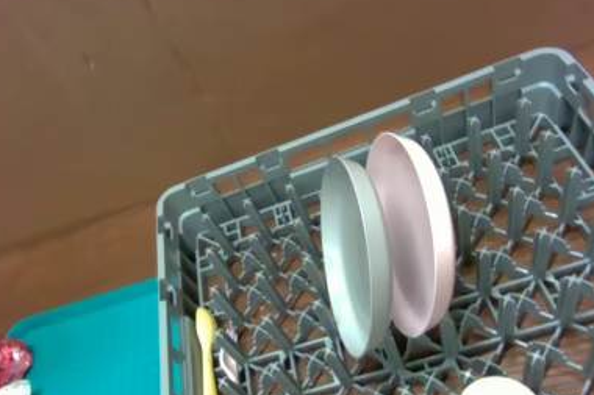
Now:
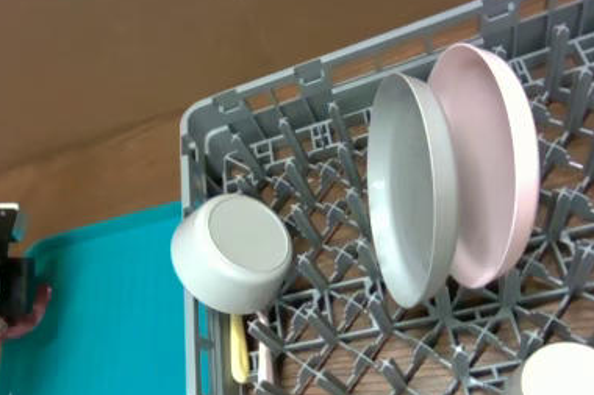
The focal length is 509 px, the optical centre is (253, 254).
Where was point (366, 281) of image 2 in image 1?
[326, 341]
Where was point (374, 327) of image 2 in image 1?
[335, 381]
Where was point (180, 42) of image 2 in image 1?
[156, 138]
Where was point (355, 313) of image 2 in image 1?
[318, 370]
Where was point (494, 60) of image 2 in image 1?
[412, 145]
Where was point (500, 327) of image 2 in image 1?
[448, 375]
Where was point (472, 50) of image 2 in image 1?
[394, 138]
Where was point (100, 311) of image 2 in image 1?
[80, 384]
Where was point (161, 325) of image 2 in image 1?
[139, 394]
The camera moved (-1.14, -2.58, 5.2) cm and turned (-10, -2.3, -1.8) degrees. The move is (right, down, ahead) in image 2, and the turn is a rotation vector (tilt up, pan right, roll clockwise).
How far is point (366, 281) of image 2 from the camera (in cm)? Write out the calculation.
Same point in image 1: (326, 341)
Lens distortion: small
With the camera's turn undone = (326, 341) rotated by (10, 2.3, 1.8) degrees = (344, 254)
Disparity in y = 254 - 281 = -27 px
Pixels from centre = 254 - 254 = 0 px
Depth = (focal length * move down - pixels from centre * move ahead) / disparity = (509 * (-2.58) - 0 * 5.2) / (-27) = (-1313.22 - 0) / (-27) = -1313.22 / (-27) = 48.6 cm
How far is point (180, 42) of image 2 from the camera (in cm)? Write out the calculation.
Same point in image 1: (156, 138)
Lens distortion: small
With the camera's turn undone = (156, 138) rotated by (10, 2.3, 1.8) degrees = (177, 38)
Disparity in y = 38 - 42 = -4 px, too small to triangulate
Depth ≈ 62.2 cm
